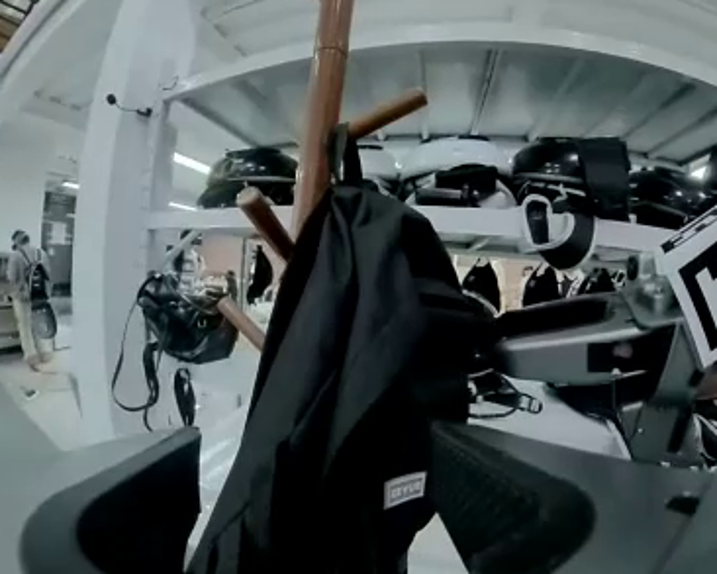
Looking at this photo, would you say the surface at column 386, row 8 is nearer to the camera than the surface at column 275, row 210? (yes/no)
no
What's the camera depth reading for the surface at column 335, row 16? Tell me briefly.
Looks like 8.7 in.
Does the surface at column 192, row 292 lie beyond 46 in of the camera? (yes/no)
no
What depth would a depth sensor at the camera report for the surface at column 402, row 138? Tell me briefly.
About 45.0 in from the camera.
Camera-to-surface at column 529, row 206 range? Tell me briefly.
Around 20.4 in.
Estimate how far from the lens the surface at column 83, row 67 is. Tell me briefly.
It's about 56.8 in away.
